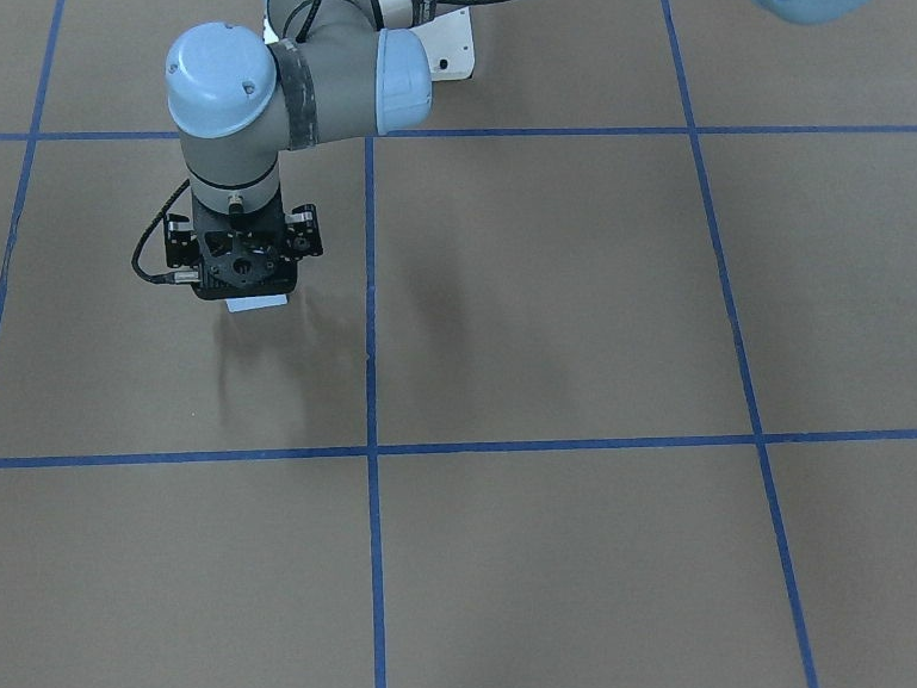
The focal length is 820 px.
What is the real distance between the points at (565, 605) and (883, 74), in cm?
81.4
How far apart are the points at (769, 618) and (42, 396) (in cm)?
75.2
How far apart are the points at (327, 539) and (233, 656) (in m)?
0.133
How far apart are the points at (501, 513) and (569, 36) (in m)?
0.643
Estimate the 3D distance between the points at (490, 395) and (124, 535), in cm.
38.7
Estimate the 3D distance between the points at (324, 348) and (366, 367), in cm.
5.0
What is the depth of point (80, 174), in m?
0.958
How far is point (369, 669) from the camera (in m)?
0.750
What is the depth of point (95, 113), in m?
0.990
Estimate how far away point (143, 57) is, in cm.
102.7
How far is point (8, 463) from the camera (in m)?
0.812
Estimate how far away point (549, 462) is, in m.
0.838
